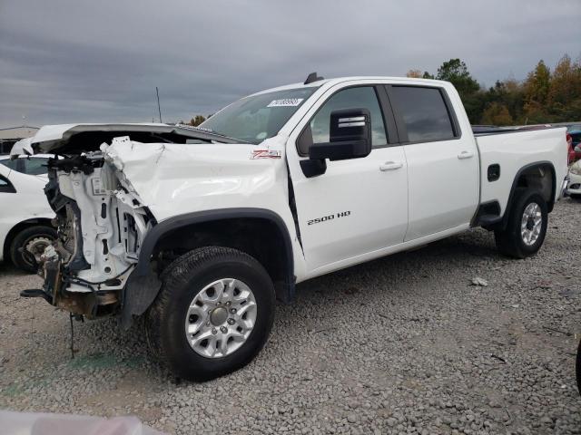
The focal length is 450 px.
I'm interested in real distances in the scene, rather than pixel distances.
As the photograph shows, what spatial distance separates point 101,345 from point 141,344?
12.1 inches

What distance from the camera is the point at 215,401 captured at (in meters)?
2.67

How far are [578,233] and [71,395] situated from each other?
252 inches

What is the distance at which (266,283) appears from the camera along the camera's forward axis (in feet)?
9.62

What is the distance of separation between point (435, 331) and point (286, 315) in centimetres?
122

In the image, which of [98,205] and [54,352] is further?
[54,352]

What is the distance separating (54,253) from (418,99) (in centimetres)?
326

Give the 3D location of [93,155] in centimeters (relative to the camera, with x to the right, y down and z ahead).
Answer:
(-120, -38, 274)

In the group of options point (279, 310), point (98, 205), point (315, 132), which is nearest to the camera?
point (98, 205)

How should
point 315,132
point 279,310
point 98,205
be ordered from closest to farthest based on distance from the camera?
point 98,205
point 315,132
point 279,310

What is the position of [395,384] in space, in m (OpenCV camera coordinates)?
(0.64, 1.03, 2.77)

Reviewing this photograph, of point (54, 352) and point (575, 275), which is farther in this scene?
point (575, 275)

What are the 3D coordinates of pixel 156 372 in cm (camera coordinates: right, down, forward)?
(-89, 104, 301)

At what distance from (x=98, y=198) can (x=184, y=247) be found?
0.61 m

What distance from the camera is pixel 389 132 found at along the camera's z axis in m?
3.74

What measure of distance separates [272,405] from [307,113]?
77.5 inches

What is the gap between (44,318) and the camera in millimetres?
4047

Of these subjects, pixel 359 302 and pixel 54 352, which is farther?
pixel 359 302

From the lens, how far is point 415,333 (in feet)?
11.3

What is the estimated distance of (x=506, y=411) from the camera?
2.46m

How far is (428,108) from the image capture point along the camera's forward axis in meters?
4.18

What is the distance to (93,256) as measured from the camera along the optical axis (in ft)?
9.05

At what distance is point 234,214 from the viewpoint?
2.77 metres
